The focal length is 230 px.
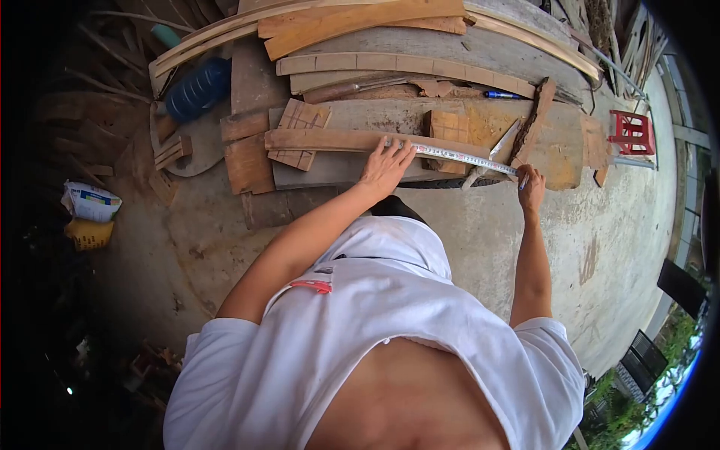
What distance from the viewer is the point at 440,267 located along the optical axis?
1.244 ft

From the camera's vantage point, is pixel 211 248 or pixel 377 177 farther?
pixel 211 248

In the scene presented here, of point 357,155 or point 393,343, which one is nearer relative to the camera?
point 393,343

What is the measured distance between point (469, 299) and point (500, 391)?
89mm

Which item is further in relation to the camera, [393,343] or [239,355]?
[393,343]

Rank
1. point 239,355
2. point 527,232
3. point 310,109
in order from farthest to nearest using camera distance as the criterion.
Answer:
point 310,109 > point 527,232 > point 239,355

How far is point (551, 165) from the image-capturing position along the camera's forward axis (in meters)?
0.58

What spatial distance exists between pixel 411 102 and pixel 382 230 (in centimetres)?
35.7

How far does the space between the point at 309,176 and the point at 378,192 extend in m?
0.23

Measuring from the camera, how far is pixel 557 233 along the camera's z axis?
4.181 feet

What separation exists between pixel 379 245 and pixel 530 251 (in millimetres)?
291

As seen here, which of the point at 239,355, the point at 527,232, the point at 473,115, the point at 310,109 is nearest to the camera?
the point at 239,355

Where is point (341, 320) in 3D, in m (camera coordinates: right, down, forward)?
(-0.020, 0.075, 0.174)

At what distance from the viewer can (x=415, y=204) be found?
47.96 inches

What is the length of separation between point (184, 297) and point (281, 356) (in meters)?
2.05

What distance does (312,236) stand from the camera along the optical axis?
1.011 feet

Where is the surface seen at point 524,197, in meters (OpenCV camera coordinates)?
(0.358, -0.068, 0.434)

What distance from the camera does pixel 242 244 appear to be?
4.652 feet

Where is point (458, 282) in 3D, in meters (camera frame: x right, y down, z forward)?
(0.585, 0.352, 1.369)

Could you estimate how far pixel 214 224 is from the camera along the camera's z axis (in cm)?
127.9

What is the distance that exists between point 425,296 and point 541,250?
323 mm

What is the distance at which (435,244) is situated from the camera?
417mm

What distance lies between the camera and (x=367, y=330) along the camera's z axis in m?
0.17
